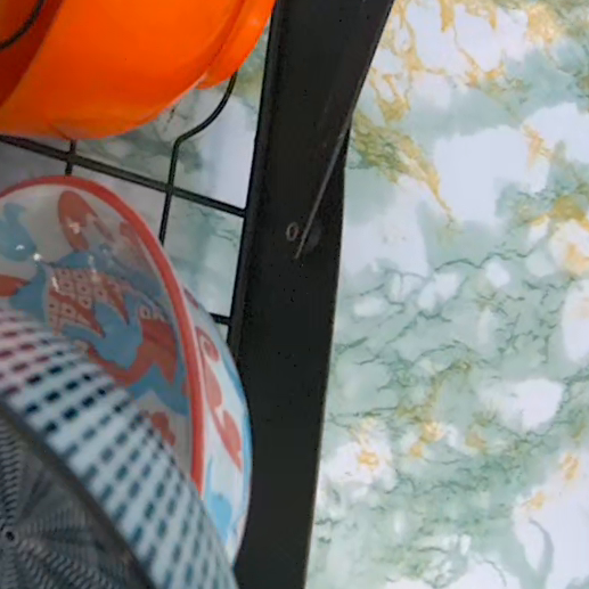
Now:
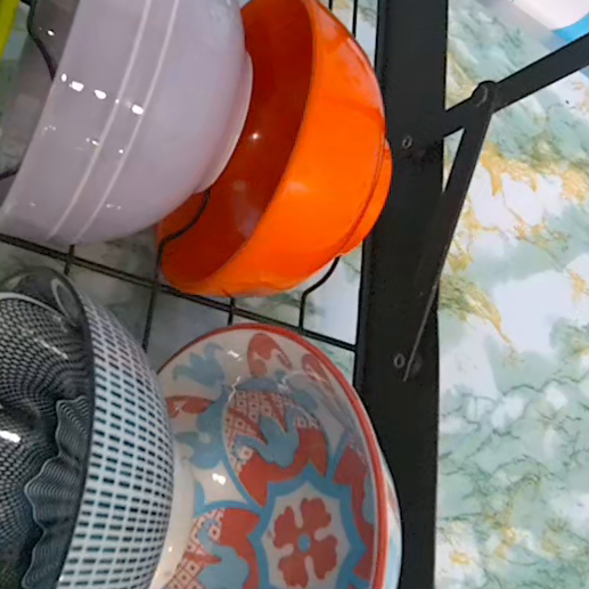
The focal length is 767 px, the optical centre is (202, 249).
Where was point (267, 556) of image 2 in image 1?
hidden
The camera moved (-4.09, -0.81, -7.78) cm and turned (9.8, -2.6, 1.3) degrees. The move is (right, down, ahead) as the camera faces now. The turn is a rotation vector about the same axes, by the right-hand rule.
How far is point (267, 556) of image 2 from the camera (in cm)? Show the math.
Same point in image 1: hidden, so can't triangulate
Depth ≈ 27.6 cm
